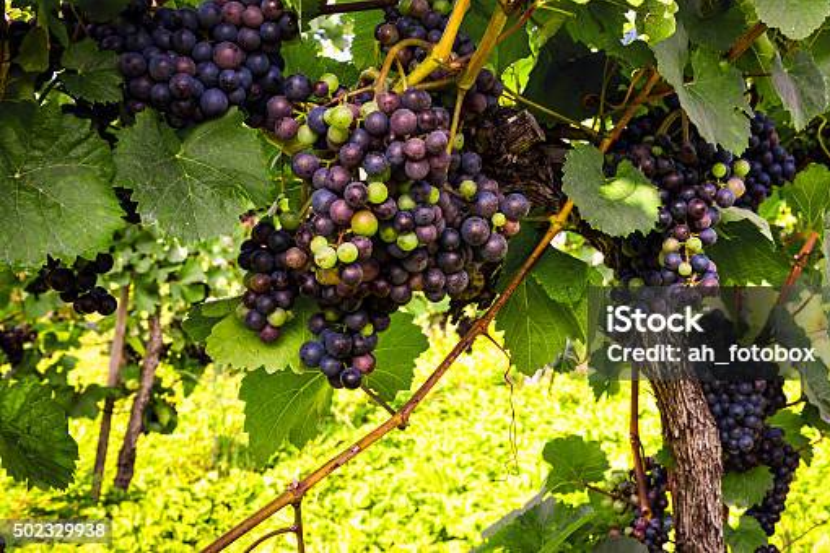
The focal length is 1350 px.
<question>Would the grape bunch at <376, 230> go between two walls 0.25 m apart?</question>
<answer>yes</answer>
<question>Could you tell me whether the grapevine leaf at <192, 174> would fit into a gap 0.04 m wide?</question>
<answer>no</answer>
<question>How far does the vine stem at <454, 15> sit from the grapevine leaf at <192, 174>, in metres?</question>
<answer>0.172 m</answer>
